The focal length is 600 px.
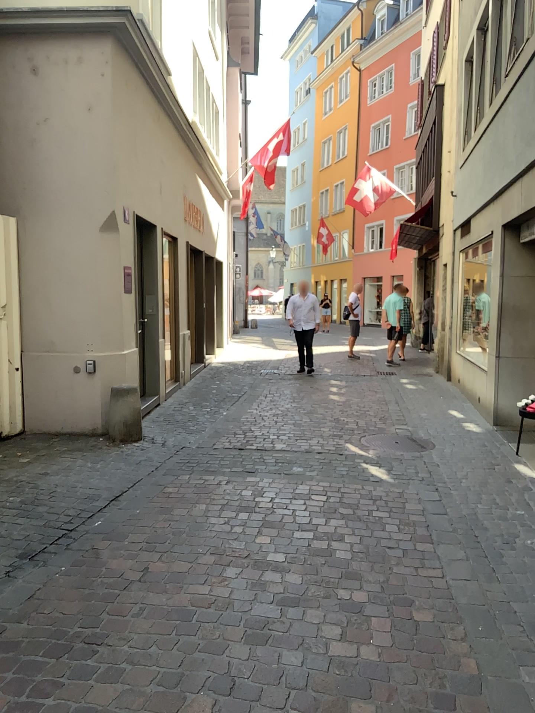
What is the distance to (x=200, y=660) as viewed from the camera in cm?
231

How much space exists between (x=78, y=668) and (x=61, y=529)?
4.87 feet

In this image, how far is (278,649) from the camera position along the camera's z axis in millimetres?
2387

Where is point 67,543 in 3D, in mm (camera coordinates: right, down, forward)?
(-1156, 1082, 3430)

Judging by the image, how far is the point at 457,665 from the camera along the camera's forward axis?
91.7 inches

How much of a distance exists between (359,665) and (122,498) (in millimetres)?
2324

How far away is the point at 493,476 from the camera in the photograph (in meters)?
4.78

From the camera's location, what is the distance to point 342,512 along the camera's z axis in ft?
13.0

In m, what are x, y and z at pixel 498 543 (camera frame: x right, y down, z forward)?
(1.35, 1.11, 3.51)

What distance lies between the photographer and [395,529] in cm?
368

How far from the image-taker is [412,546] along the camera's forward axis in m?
3.44

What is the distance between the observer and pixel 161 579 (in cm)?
297

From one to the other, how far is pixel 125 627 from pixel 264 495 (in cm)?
183

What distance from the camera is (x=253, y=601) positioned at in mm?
2754

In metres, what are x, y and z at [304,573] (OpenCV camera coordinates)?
(0.18, 1.12, 3.05)
